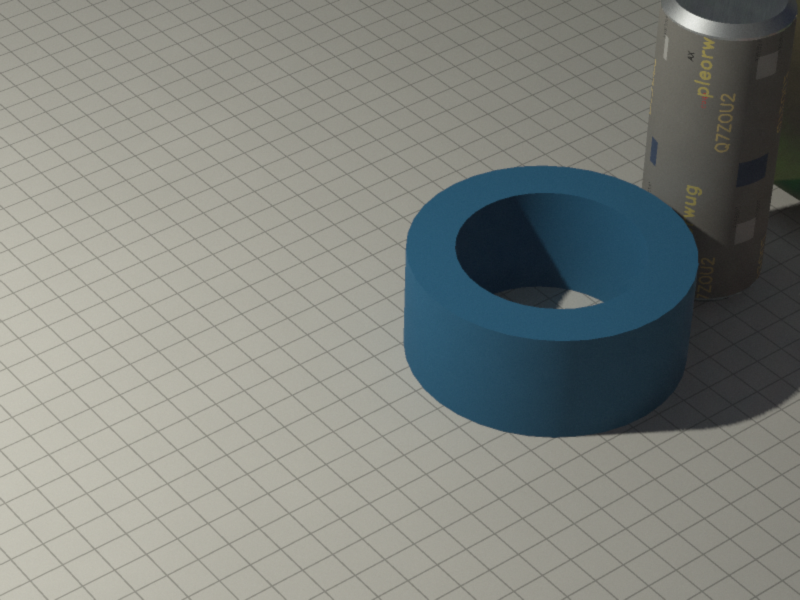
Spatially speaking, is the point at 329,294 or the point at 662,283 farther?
the point at 329,294

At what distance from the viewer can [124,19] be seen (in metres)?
1.15

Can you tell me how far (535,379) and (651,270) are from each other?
66 millimetres

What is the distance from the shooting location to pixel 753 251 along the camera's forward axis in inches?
38.24

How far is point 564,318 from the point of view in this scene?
895mm

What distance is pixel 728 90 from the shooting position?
91.3 centimetres

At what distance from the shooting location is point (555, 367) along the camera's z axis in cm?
89.2

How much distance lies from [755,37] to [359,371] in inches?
7.98

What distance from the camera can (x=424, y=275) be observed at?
0.91 meters

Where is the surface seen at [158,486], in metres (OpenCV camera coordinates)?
(-0.090, 0.070, 0.888)

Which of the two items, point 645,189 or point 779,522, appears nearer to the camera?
point 779,522

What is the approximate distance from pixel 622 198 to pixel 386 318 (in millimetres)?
108

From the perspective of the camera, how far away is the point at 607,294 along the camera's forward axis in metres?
0.98

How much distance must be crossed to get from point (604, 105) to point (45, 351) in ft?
0.99

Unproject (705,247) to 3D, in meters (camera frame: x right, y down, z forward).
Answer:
(0.124, -0.021, 0.960)

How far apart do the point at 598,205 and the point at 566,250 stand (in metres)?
0.03

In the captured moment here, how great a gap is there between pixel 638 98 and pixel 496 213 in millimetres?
172

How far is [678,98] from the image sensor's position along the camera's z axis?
3.034 feet

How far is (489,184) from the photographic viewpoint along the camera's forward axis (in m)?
0.96

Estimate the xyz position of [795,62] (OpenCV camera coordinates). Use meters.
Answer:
(0.186, -0.112, 1.114)
